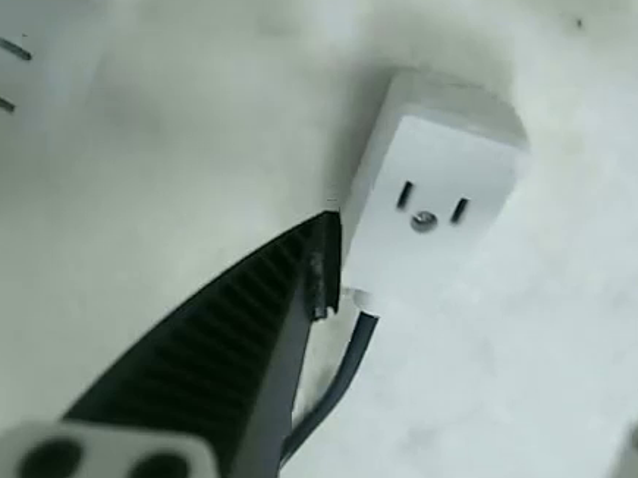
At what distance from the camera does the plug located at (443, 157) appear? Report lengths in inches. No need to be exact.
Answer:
6 in
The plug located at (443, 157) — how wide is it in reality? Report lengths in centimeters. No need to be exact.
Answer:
3 cm
